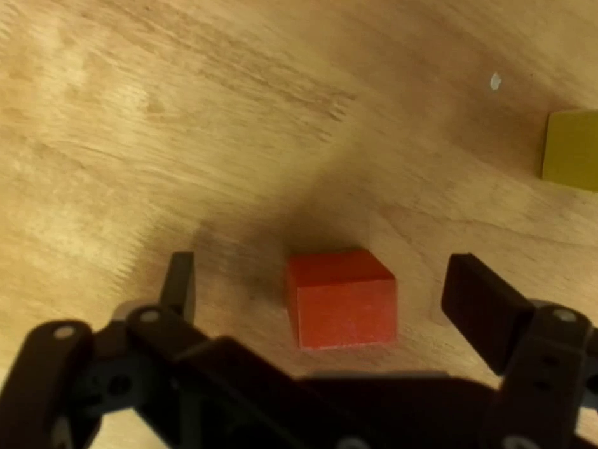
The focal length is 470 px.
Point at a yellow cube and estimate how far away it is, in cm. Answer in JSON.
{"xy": [596, 138], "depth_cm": 16.6}
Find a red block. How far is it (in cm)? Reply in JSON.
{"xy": [342, 285], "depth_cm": 16.6}
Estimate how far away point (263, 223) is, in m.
0.202
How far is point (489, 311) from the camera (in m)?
0.134
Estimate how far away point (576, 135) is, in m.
0.176
